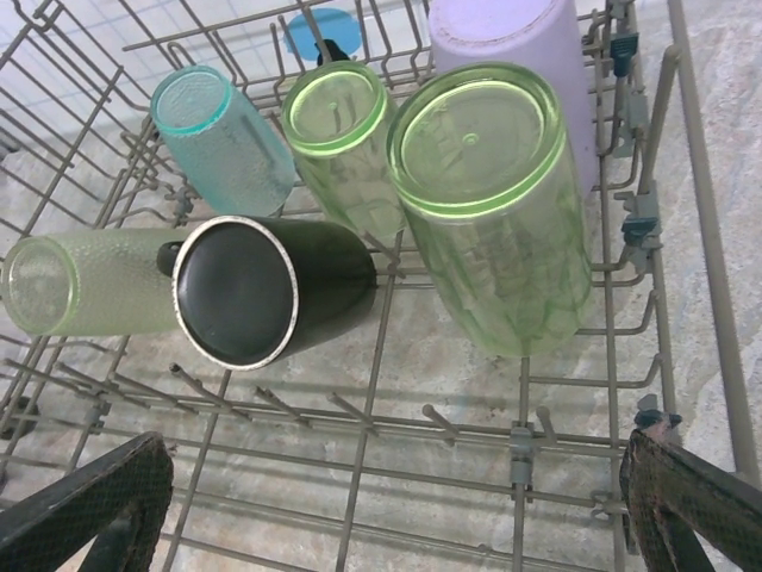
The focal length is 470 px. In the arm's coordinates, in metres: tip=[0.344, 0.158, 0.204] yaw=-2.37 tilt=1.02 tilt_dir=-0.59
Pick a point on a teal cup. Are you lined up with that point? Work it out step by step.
Teal cup: pixel (220, 137)
Where the gripper would land if it went straight down: (508, 523)
Gap right in the image ≈ -0.138 m
Gap up in the image ≈ 0.215 m
Image right, in the arm's axes = (cos(yaw), sin(yaw)) = (cos(-2.37), sin(-2.37)) = (-0.717, -0.697)
Image up, in the arm's axes = (-sin(yaw), cos(yaw)) = (0.697, -0.717)
Move = gap right × image right + gap up × image up = -0.138 × (-0.717, -0.697) + 0.215 × (0.697, -0.717) = (0.249, -0.058) m
Goal = tip + move = (0.344, 0.158) + (0.249, -0.058) = (0.593, 0.100) m
Distance to move = √(0.249² + (-0.058)²) = 0.256 m
Lined up (within 0.02 m)? 0.256 ≥ 0.02, so no
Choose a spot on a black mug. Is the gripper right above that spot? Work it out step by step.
Black mug: pixel (268, 292)
Where the gripper would land if it went straight down: (508, 523)
Gap right in the image ≈ -0.090 m
Gap up in the image ≈ 0.096 m
Image right, in the arm's axes = (cos(yaw), sin(yaw)) = (cos(-2.37), sin(-2.37)) = (-0.717, -0.697)
Image up, in the arm's axes = (-sin(yaw), cos(yaw)) = (0.697, -0.717)
Move = gap right × image right + gap up × image up = -0.090 × (-0.717, -0.697) + 0.096 × (0.697, -0.717) = (0.131, -0.006) m
Goal = tip + move = (0.344, 0.158) + (0.131, -0.006) = (0.475, 0.152) m
Distance to move = √(0.131² + (-0.006)²) = 0.131 m
Lined up (within 0.02 m)? 0.131 ≥ 0.02, so no
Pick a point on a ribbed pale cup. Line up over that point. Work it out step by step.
Ribbed pale cup: pixel (82, 280)
Where the gripper would land if it went straight down: (508, 523)
Gap right in the image ≈ -0.204 m
Gap up in the image ≈ 0.116 m
Image right, in the arm's axes = (cos(yaw), sin(yaw)) = (cos(-2.37), sin(-2.37)) = (-0.717, -0.697)
Image up, in the arm's axes = (-sin(yaw), cos(yaw)) = (0.697, -0.717)
Move = gap right × image right + gap up × image up = -0.204 × (-0.717, -0.697) + 0.116 × (0.697, -0.717) = (0.227, 0.059) m
Goal = tip + move = (0.344, 0.158) + (0.227, 0.059) = (0.571, 0.217) m
Distance to move = √(0.227² + 0.059²) = 0.235 m
Already lined up (within 0.02 m)? 0.235 ≥ 0.02, so no
